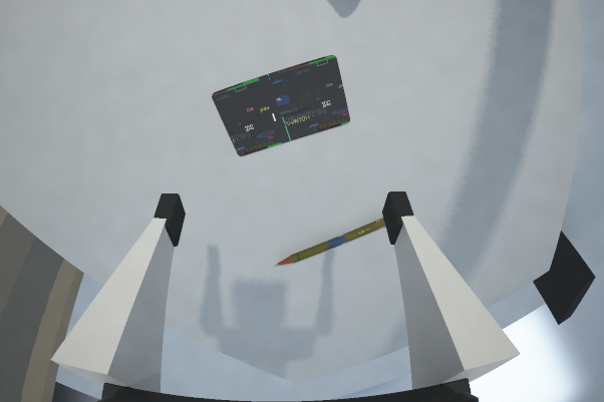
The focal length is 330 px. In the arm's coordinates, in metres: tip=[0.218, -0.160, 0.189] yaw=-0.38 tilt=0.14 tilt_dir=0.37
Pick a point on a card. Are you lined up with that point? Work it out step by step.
Card: at (283, 105)
Going straight down, the gripper lands at: (267, 106)
Offset right in the picture ≈ 0.010 m
Offset up in the picture ≈ 0.000 m
Picture right, in the arm's axes = (cos(yaw), sin(yaw)) = (cos(-0.38), sin(-0.38)) = (0.929, -0.371)
Picture up, in the arm's axes = (-sin(yaw), cos(yaw)) = (0.371, 0.929)
Move = offset right × picture right + offset up × picture up = 0.010 × (0.929, -0.371) + 0.000 × (0.371, 0.929) = (0.009, -0.004) m
Target = tip + move = (0.218, -0.160) + (0.009, -0.004) = (0.227, -0.164) m
Length of the move = √(0.009² + (-0.004)²) = 0.010 m
Lined up (within 0.02 m)? 0.010 < 0.02, so yes
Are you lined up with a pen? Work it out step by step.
Pen: at (334, 242)
Going straight down, the gripper lands at: (267, 106)
Offset right in the picture ≈ 0.057 m
Offset up in the picture ≈ -0.139 m
Picture right, in the arm's axes = (cos(yaw), sin(yaw)) = (cos(-0.38), sin(-0.38)) = (0.929, -0.371)
Picture up, in the arm's axes = (-sin(yaw), cos(yaw)) = (0.371, 0.929)
Move = offset right × picture right + offset up × picture up = 0.057 × (0.929, -0.371) + (-0.139) × (0.371, 0.929) = (0.001, -0.150) m
Target = tip + move = (0.218, -0.160) + (0.001, -0.150) = (0.219, -0.310) m
Length of the move = √(0.001² + (-0.150)²) = 0.150 m
Lined up (within 0.02 m)? 0.150 ≥ 0.02, so no
